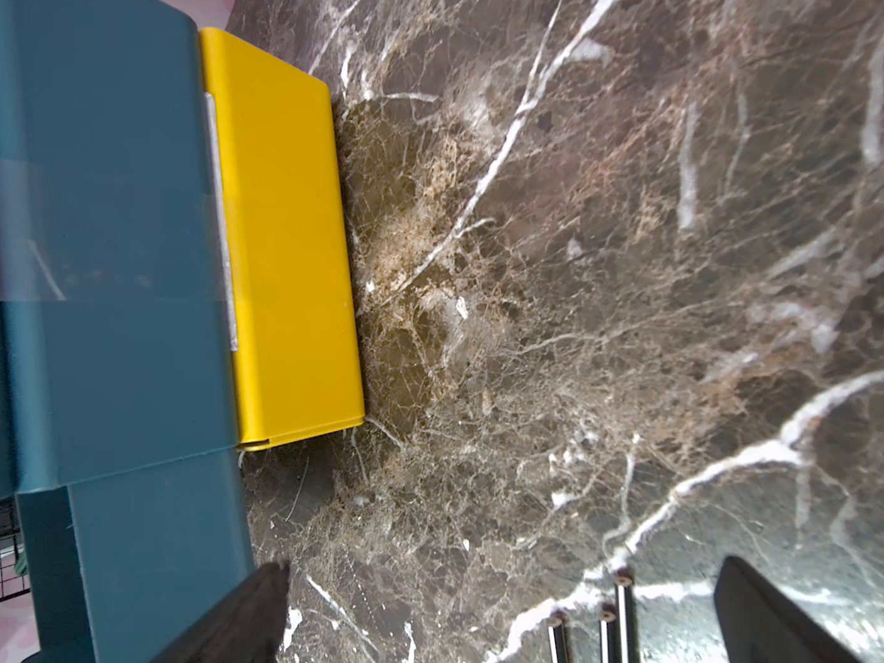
Prompt: Say the move that gets the fingers lined up with the yellow lowest drawer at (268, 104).
Response: Left: 0.129 m, then up: 0.095 m.

Prompt: How far forward until the jaws are level with the yellow lowest drawer?
Response: Approximately 0.206 m.

